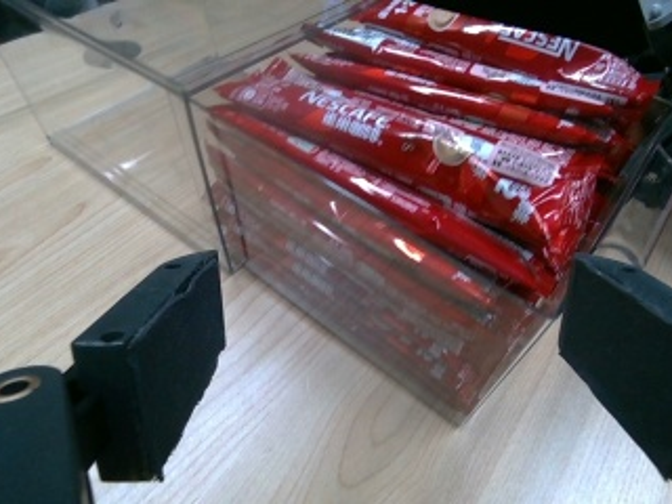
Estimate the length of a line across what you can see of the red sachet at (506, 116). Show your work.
Physical span ≈ 15.0 cm
Opposite edges: (292, 58), (626, 149)
Span in the image = √((626 − 292)² + (149 − 58)²) = 346 px
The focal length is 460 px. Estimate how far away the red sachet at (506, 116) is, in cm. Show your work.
Depth = focal length × physical span / span in the image = 460 × 15.0 / 346 = 19.9 cm
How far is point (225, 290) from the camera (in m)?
0.243
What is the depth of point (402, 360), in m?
0.199
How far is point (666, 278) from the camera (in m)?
0.262
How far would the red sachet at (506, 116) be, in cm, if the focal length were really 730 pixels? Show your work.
Depth = focal length × physical span / span in the image = 730 × 15.0 / 346 = 31.6 cm
